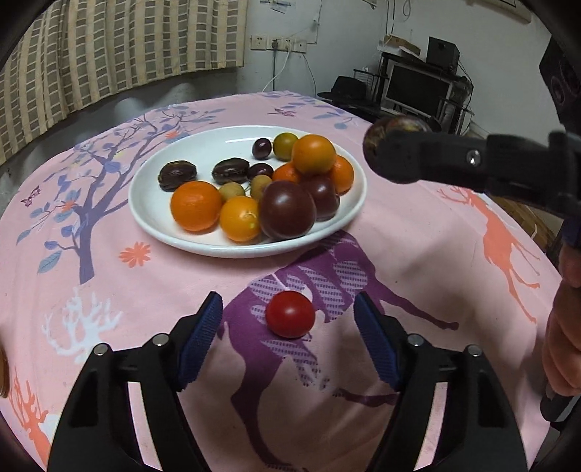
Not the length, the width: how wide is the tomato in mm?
31
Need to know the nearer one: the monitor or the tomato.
tomato
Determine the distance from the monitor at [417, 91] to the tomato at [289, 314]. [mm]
1519
